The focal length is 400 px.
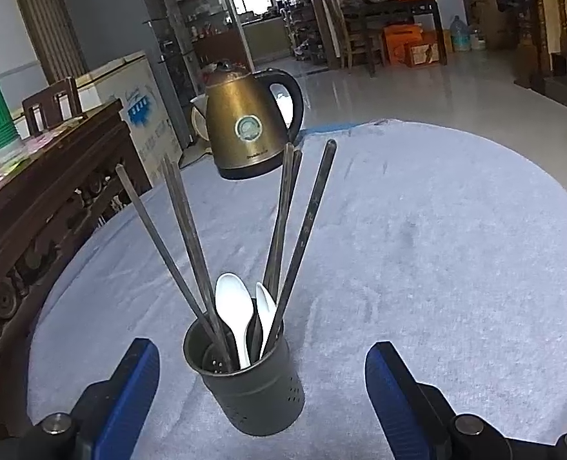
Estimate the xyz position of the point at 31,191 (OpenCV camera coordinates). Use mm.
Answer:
(-452, -73, 609)

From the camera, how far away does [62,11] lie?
2.392 m

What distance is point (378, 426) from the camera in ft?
0.965

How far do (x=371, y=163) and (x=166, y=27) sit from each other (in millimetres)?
3034

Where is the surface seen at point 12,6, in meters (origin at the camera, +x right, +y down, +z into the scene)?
(-1.696, -1.457, 1.785)

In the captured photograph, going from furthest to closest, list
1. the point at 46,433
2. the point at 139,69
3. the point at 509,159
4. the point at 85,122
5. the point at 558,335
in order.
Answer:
the point at 139,69
the point at 85,122
the point at 509,159
the point at 558,335
the point at 46,433

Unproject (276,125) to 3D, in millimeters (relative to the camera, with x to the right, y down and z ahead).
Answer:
(-13, -206, 767)

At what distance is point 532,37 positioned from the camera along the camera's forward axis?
7.980 feet

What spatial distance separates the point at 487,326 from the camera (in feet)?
1.141

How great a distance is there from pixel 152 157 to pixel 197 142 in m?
0.897

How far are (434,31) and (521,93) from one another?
5.334ft

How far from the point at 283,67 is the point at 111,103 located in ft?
13.054

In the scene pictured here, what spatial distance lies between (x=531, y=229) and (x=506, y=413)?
0.897 ft

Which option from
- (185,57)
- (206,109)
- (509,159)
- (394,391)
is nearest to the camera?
(394,391)

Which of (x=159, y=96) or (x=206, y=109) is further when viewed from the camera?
(x=159, y=96)

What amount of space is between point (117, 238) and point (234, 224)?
247 millimetres

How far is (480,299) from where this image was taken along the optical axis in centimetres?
37.9

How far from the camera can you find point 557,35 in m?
2.283

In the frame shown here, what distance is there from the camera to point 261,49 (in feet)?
15.320

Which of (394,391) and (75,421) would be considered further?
(394,391)

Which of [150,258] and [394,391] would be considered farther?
[150,258]

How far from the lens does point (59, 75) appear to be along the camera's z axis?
7.540 feet

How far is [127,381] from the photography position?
0.090 meters
